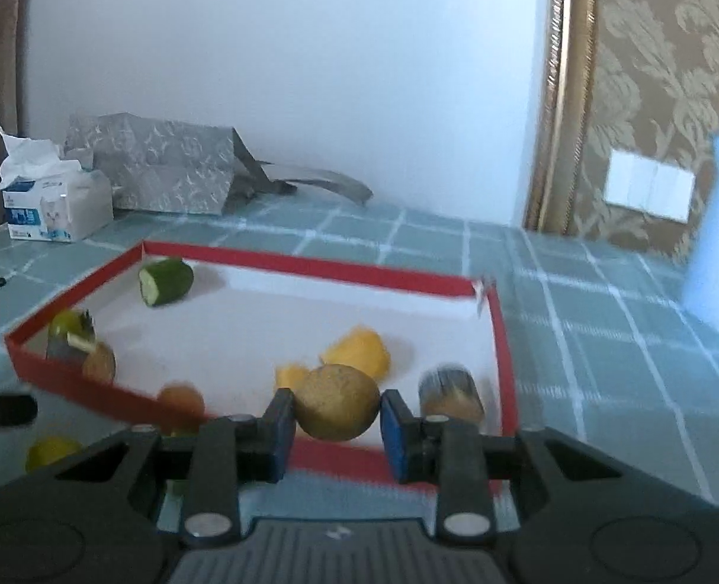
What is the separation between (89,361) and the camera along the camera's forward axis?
223 mm

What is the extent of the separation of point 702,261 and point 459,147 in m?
0.465

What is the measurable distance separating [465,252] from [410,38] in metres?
0.432

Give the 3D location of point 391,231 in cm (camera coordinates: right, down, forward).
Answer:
(4.0, -7.5, 54.9)

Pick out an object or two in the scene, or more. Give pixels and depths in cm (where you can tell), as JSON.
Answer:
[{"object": "potato", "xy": [337, 403], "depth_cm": 13.3}, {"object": "lime", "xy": [49, 452]}]

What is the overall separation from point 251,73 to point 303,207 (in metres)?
0.352

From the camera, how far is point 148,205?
21.28 inches

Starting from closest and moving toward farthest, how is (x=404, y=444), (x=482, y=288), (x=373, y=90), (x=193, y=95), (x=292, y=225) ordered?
(x=404, y=444), (x=482, y=288), (x=292, y=225), (x=373, y=90), (x=193, y=95)

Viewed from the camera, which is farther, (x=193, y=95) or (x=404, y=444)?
(x=193, y=95)

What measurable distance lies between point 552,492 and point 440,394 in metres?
0.166

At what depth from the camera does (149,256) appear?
384mm

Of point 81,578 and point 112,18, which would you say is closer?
point 81,578

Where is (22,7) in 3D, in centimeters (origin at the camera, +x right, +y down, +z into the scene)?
(-90.3, -77.9, 74.1)

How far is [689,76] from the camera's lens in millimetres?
517

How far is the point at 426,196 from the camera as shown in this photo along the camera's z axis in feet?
2.610

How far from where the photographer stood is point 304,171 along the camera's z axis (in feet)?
2.016

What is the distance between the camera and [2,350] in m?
0.260

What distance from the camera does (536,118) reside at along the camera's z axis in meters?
0.628
